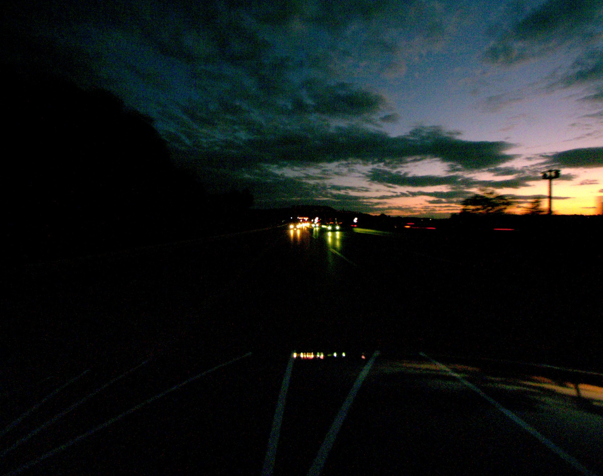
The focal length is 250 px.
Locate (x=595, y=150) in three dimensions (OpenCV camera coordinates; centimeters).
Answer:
(596, -176, 502)

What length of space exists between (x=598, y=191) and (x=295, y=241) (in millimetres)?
18304

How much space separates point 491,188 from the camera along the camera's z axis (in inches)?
1690

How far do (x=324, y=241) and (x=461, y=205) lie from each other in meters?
41.4

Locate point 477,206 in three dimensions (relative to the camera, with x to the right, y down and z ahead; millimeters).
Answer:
(34077, -6096, 47757)

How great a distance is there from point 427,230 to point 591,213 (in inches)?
693

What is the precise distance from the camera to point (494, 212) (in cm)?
4305

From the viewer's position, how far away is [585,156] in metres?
5.20

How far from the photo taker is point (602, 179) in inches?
196

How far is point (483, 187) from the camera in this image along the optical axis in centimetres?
4473

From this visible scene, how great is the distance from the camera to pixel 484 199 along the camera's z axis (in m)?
43.5

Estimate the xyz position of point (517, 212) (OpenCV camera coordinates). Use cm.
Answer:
(1208, -147, 1391)

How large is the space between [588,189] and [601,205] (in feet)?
1.28

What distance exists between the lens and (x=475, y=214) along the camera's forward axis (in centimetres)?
4649

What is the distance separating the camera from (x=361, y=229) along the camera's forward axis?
38417 mm

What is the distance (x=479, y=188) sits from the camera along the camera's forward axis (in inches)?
1749
